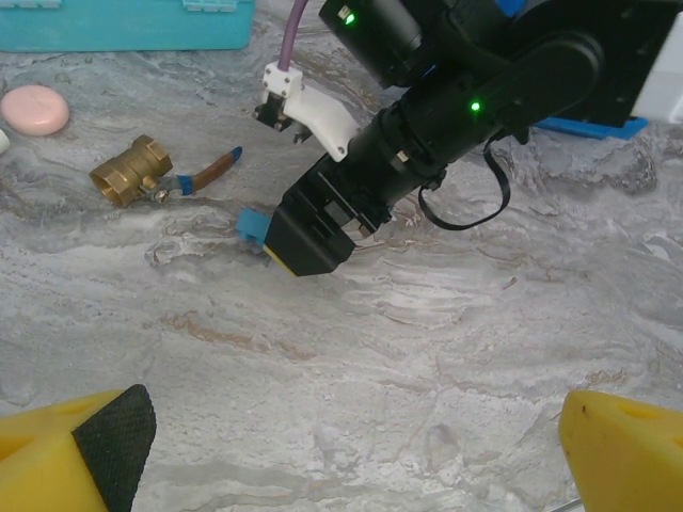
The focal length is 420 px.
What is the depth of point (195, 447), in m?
0.29
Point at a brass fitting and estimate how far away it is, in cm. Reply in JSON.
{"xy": [126, 176], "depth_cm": 33.6}
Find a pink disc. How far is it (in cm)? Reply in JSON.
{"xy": [34, 109], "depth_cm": 35.7}
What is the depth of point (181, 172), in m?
0.39
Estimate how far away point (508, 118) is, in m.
0.22
